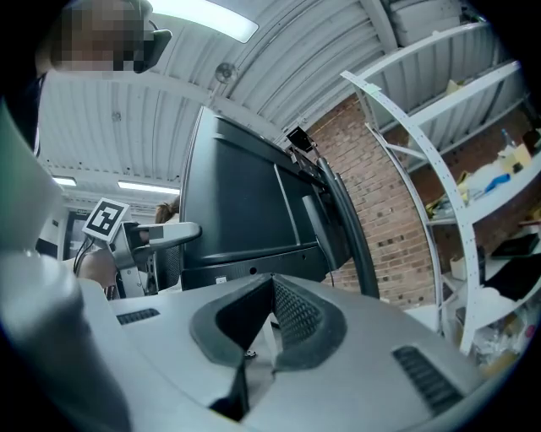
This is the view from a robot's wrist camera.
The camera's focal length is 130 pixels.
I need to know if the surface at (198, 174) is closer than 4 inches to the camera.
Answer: no
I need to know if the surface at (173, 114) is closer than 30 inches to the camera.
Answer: no
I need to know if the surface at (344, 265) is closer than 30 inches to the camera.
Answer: no
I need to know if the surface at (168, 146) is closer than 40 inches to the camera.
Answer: no
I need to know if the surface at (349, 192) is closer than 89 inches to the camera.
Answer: yes
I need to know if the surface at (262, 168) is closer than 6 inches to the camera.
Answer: no
